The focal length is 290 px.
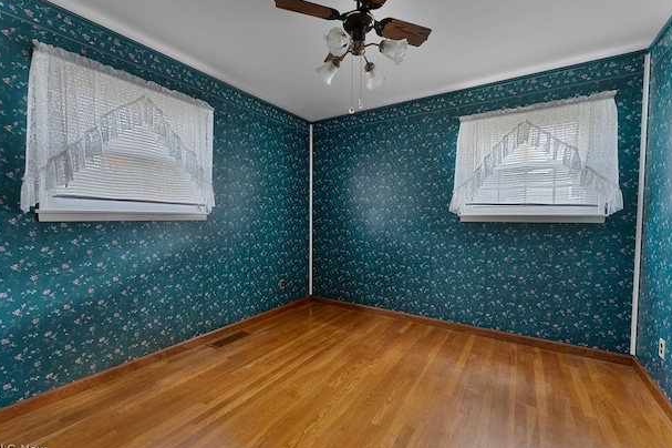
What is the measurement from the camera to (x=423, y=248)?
323 cm

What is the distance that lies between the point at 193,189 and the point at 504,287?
3.11 m

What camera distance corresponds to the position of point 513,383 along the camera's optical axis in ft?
6.78

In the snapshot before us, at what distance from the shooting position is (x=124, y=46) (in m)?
2.20

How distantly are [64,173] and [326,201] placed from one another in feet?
8.74

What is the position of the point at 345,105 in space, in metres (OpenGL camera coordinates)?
(0.12, 1.44, -3.50)

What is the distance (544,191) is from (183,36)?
128 inches

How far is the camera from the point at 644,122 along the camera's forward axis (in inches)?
87.9

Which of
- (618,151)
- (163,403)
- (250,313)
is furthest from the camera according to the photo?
(250,313)

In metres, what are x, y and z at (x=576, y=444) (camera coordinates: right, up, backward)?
(1.28, -1.17, -1.49)

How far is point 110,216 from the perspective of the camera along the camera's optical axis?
210 centimetres

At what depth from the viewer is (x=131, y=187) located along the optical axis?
87.5 inches

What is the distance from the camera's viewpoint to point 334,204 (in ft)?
12.8

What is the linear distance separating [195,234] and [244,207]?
630mm

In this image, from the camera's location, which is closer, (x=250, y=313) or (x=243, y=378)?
(x=243, y=378)

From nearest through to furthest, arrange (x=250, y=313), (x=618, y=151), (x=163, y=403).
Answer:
(x=163, y=403)
(x=618, y=151)
(x=250, y=313)

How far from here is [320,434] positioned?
1.56 m

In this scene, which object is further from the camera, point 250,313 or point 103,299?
point 250,313

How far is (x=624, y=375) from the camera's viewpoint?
2158 millimetres

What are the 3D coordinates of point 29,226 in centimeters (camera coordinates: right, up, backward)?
(-188, -2, -178)

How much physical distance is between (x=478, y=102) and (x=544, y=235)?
1.45 m

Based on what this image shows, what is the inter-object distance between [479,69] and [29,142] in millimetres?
3400

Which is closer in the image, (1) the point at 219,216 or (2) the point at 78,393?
(2) the point at 78,393
